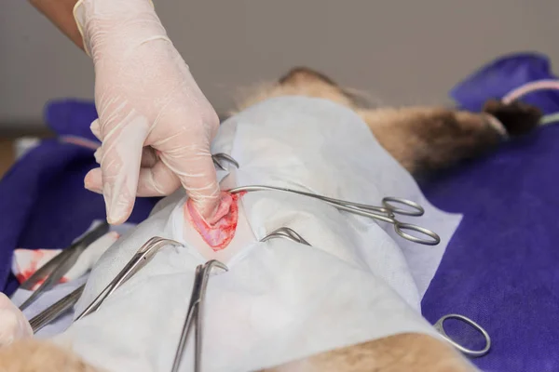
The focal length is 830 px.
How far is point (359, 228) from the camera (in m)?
0.613
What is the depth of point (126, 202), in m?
0.544
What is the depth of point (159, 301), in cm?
50.9
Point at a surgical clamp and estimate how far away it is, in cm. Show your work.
Location: (437, 325)
Edge pixels: (273, 231), (489, 348)
Size in pixels = √((489 − 273)² + (348 − 231)²) = 246 px
Physical size ≈ 16.5 cm
Depth = focal length × physical size / size in pixels = 830 × 16.5 / 246 = 55.7 cm
